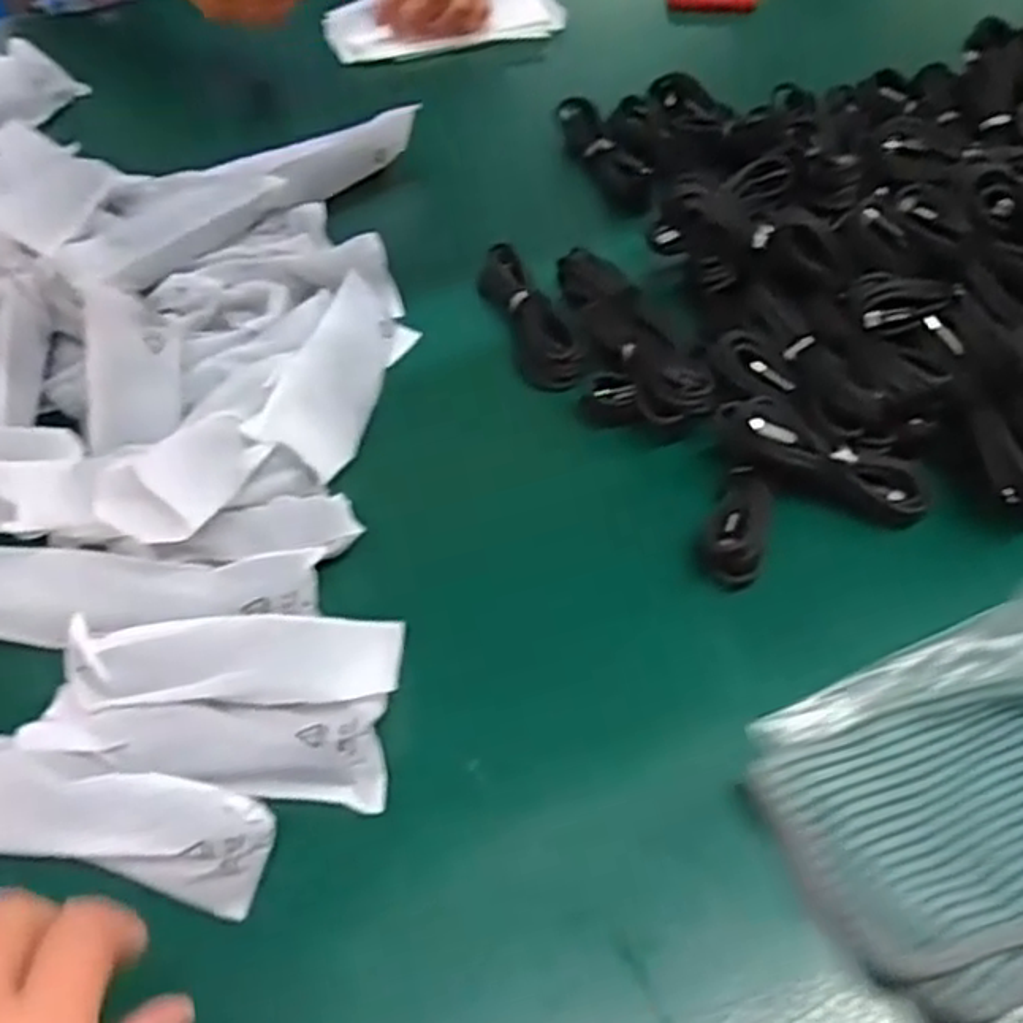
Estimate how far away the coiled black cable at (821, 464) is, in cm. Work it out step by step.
Edge pixels: (716, 412), (927, 505)
Actual size: about 12.1 cm
Size in the image = sqrt((927 - 716)^2 + (505 - 412)^2) = 231 px
Focal length: about 980 px
Depth = focal length * actual size / size in the image = 980 * 12.1 / 231 = 51.3 cm
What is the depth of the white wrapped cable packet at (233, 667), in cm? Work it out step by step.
Edge pixels: (64, 661), (400, 661)
Actual size: about 14.9 cm
Size in the image = 400 - 64 = 336 px
Depth = focal length * actual size / size in the image = 980 * 14.9 / 336 = 43.5 cm
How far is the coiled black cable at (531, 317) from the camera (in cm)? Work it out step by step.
Edge pixels: (487, 252), (575, 384)
Actual size: about 9.8 cm
Size in the image = sqrt((575 - 487)^2 + (384 - 252)^2) = 159 px
Depth = focal length * actual size / size in the image = 980 * 9.8 / 159 = 60.4 cm
